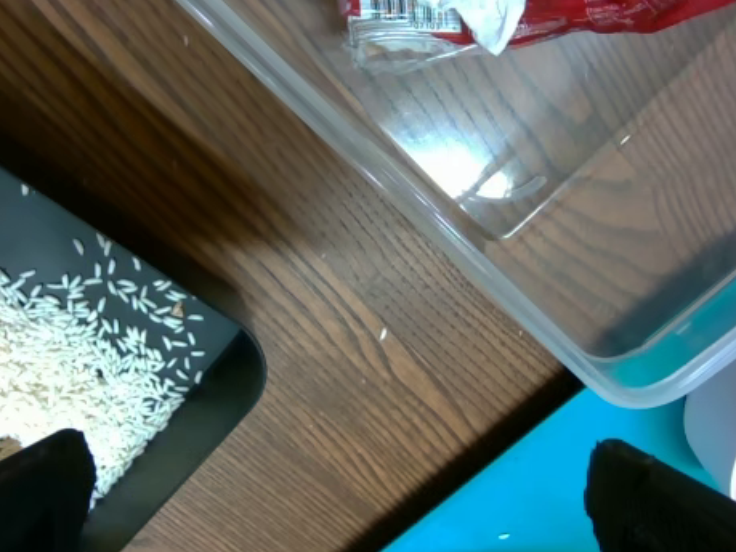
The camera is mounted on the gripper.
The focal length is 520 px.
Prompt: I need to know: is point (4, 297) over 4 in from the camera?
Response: Yep

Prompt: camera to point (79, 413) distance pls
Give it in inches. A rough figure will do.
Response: Roughly 8 in

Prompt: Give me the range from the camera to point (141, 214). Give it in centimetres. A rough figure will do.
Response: Roughly 19 cm

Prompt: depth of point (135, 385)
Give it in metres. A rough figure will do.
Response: Roughly 0.21 m

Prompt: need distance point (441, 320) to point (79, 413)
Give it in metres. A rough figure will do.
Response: Roughly 0.16 m

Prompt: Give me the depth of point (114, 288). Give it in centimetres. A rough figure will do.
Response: Roughly 20 cm

